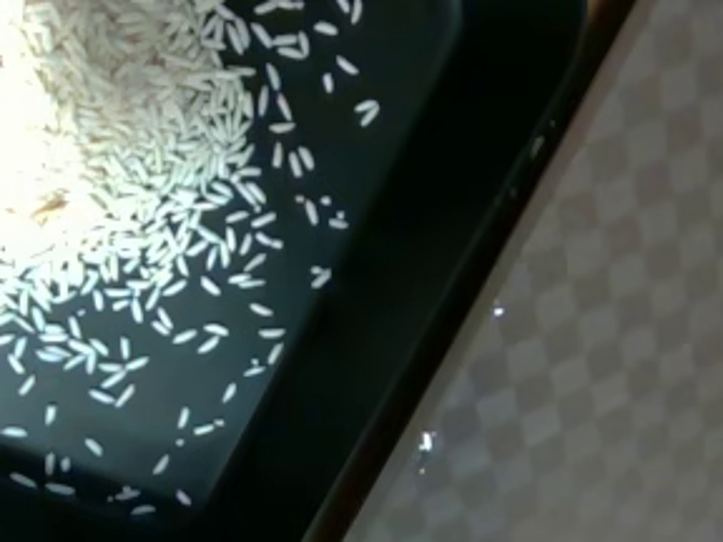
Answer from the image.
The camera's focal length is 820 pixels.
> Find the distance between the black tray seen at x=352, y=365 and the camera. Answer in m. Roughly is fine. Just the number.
0.21
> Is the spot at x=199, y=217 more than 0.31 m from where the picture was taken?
no
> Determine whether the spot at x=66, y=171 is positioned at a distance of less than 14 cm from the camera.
no
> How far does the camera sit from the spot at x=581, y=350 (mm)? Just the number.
254
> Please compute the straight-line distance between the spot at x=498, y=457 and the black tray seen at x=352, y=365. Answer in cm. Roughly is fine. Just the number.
8
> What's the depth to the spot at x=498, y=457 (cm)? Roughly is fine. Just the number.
26
